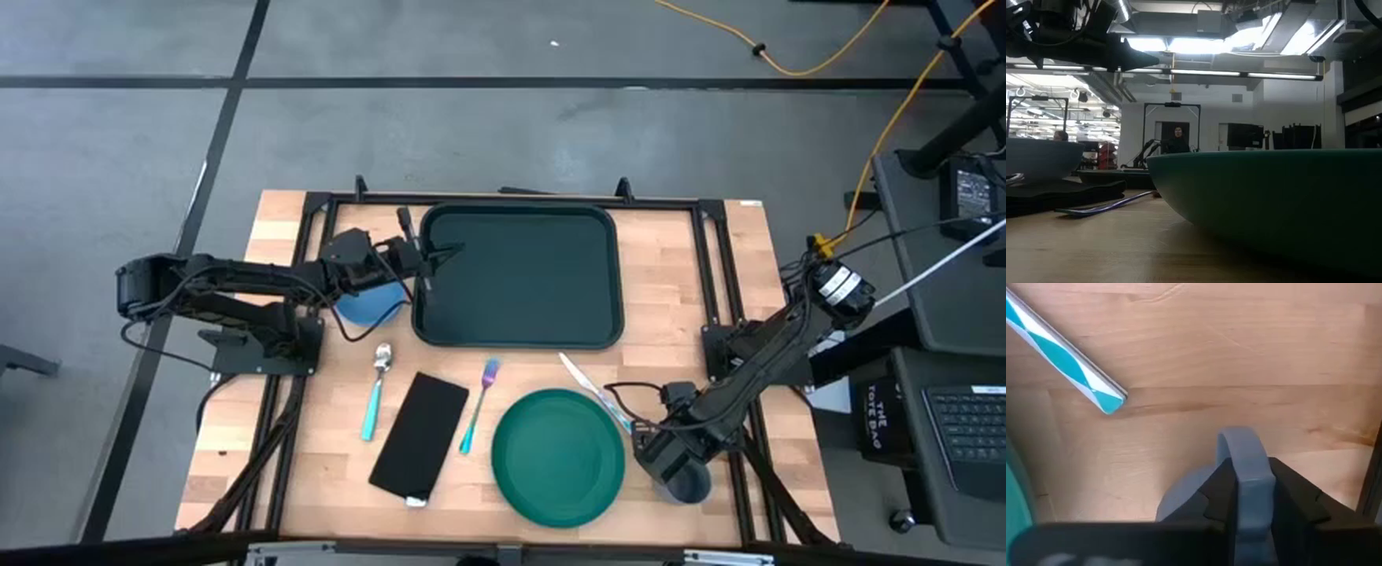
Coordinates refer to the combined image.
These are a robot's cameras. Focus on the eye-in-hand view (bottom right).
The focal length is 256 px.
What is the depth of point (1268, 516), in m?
0.08
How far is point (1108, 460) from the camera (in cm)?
15.1
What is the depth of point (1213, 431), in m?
0.15
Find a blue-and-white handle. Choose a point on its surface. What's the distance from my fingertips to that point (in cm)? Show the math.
Where the fingertips would meet: at (1251, 467), depth: about 10.9 cm
Blue-and-white handle: at (1055, 350), depth: about 11.6 cm
Ahead = object depth - fingertip depth = 11.6 - 10.9 = 0.7 cm
Right of the fingertips: about -8.9 cm
Down from the fingertips: about -5.2 cm
Total distance = sqrt(ahead^2 + right^2 + down^2) = sqrt(0.7^2 + (-8.9)^2 + (-5.2)^2) = 10.3 cm
